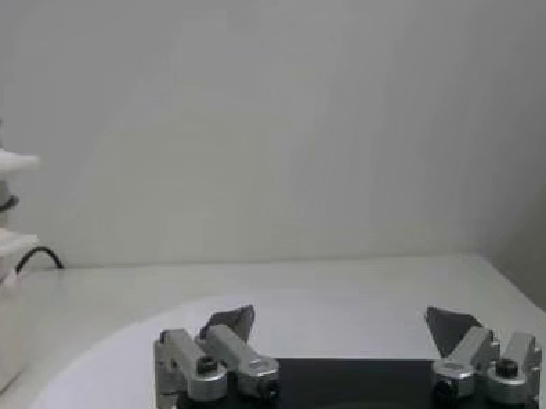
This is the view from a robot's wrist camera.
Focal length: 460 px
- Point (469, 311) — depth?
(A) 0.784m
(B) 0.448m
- B
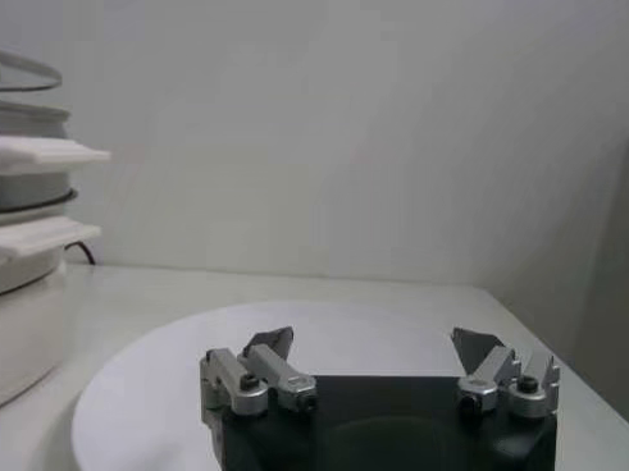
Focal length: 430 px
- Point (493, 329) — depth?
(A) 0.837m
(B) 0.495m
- B
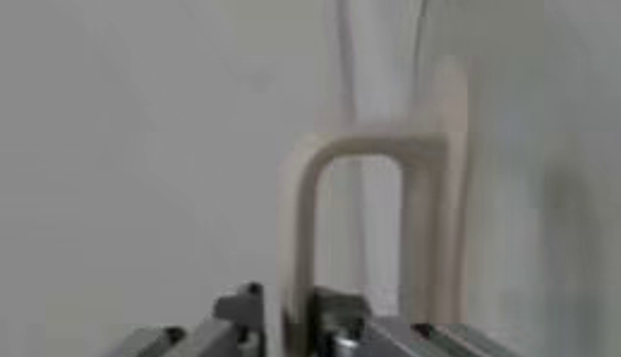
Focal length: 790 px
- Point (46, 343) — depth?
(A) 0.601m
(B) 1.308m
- A
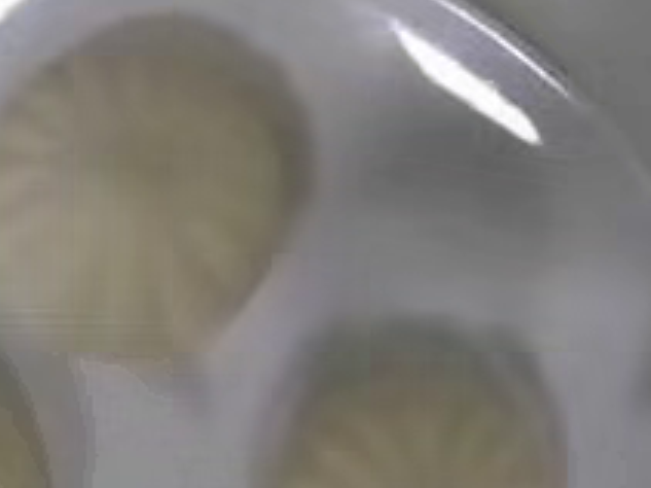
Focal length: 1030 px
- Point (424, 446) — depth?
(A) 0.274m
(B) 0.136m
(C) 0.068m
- A
